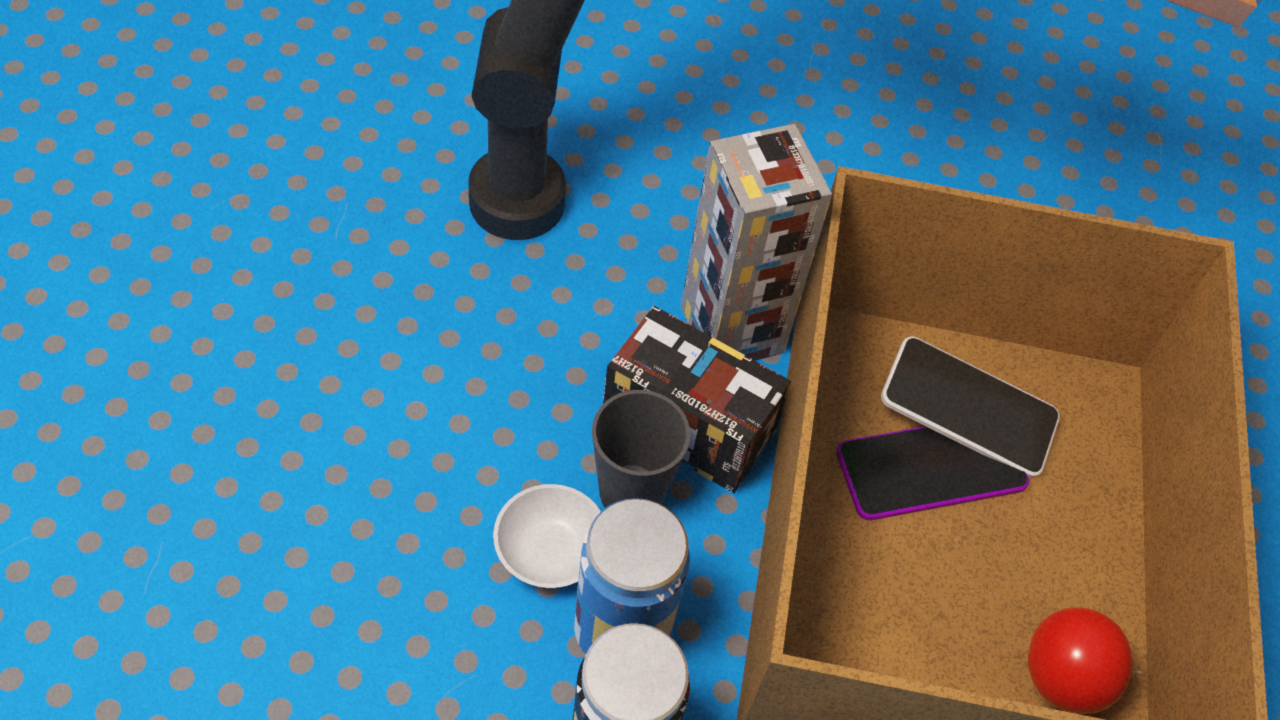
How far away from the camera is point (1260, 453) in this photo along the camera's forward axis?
114.2 centimetres

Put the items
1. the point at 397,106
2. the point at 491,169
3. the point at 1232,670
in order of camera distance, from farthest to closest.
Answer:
the point at 397,106 → the point at 491,169 → the point at 1232,670

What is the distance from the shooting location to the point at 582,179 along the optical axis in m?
1.244

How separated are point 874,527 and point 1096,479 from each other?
0.627 ft

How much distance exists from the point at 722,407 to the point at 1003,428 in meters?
0.244

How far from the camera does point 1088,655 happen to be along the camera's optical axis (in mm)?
952

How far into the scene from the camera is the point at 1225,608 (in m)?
0.911

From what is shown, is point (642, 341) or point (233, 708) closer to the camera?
point (233, 708)

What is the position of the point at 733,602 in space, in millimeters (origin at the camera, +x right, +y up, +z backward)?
(69, -180, -1033)

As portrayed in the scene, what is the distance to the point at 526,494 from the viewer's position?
1.040 m

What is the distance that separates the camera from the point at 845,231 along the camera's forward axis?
3.610 ft

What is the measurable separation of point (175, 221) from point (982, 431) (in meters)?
0.694

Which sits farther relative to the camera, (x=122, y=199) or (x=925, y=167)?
(x=925, y=167)

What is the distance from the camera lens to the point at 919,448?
1106mm

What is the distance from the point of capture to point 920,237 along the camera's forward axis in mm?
1090

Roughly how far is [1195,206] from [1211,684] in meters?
0.534

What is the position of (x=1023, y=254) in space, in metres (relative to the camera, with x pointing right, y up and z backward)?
(0.299, 0.082, -1.085)
